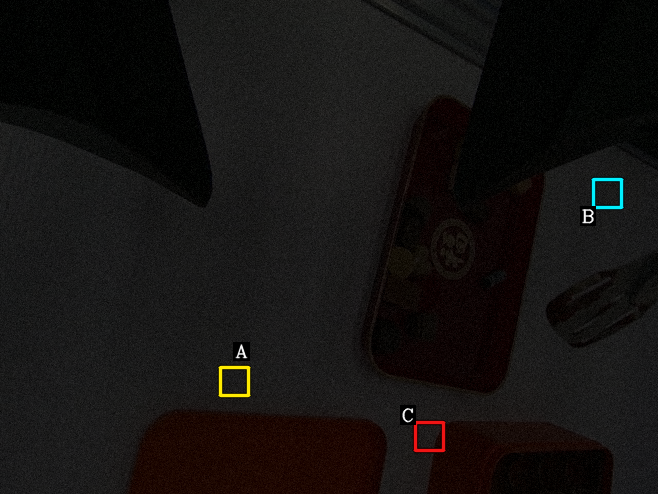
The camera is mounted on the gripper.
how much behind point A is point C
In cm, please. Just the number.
8.3

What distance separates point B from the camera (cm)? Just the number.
49.6

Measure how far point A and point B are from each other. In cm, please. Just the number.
49.3

